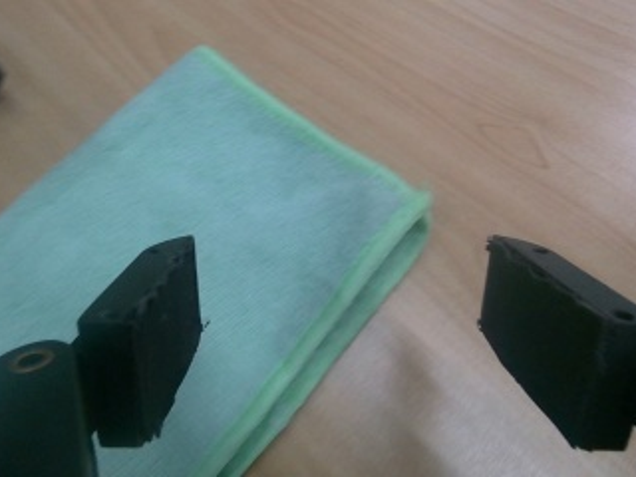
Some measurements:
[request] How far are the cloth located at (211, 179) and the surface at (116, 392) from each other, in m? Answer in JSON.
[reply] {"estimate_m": 0.109}
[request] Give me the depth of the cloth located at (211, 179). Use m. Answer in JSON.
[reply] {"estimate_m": 0.164}
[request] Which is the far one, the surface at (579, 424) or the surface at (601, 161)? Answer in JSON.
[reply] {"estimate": "surface at (601, 161)"}
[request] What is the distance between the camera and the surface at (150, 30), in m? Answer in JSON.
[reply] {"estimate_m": 0.203}
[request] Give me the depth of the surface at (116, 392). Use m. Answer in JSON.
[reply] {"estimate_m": 0.066}
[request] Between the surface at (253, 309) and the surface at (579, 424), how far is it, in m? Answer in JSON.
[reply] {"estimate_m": 0.098}
